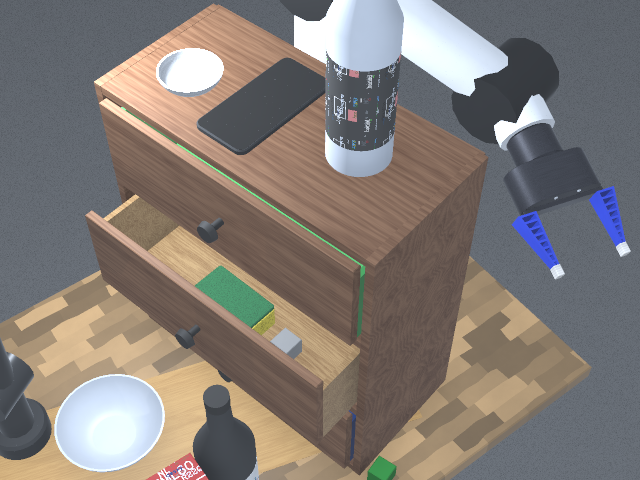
### depth of the bowl near (189, 72)
Report lengths in cm.
116 cm

### How far off is the phone near (262, 106) from whoever took this picture (cm)?
111 cm

### Is the block near (288, 343) nearer to the point the photo was taken from than the surface at (631, 92)?
Yep

### quick q: the bottle near (224, 441) farther from cam than the surface at (289, 312)?
Nope

### Measure the block near (288, 343) to the bottle near (224, 441), straight line. Report lengths in cm.
18 cm

### Pick the farther one: the surface at (433, 96) or the surface at (538, 119).
The surface at (433, 96)

### How far is the surface at (463, 198) from where the picture was taken (cm)?
108 cm

### What's the distance between the phone near (262, 106) and the bowl near (189, 72) (cm)?
11 cm

